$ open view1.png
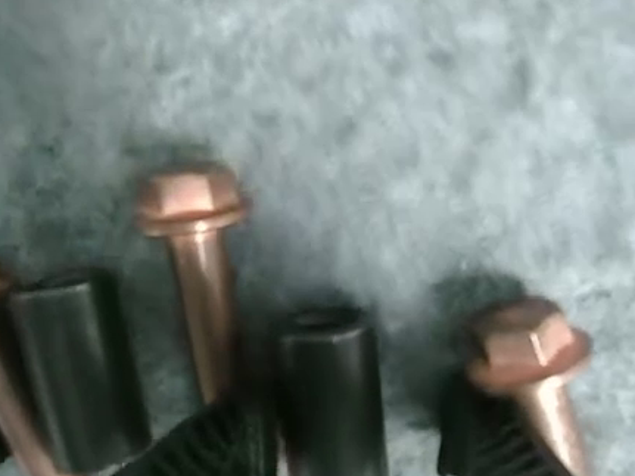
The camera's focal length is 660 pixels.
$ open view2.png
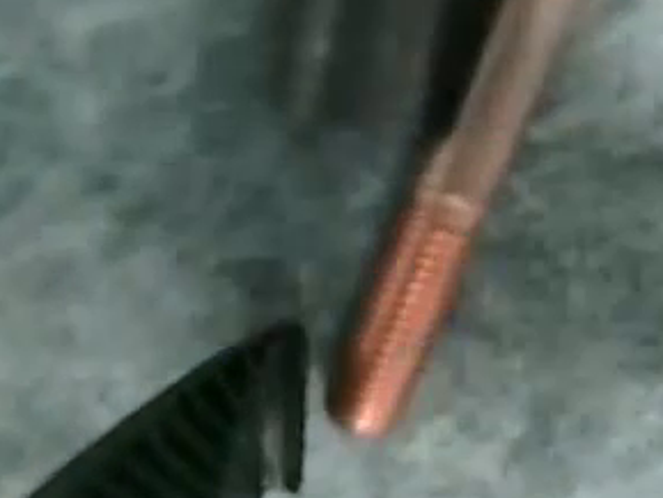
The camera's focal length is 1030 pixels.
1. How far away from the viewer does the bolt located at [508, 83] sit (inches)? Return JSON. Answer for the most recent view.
{"value_in": 4.3}
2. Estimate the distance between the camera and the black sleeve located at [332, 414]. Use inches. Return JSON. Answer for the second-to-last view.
{"value_in": 4.0}
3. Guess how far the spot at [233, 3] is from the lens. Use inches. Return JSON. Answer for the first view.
{"value_in": 3.8}
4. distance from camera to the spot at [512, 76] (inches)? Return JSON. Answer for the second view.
{"value_in": 4.3}
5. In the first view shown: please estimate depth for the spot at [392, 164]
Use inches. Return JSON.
{"value_in": 3.8}
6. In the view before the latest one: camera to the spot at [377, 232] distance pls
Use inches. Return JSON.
{"value_in": 3.9}
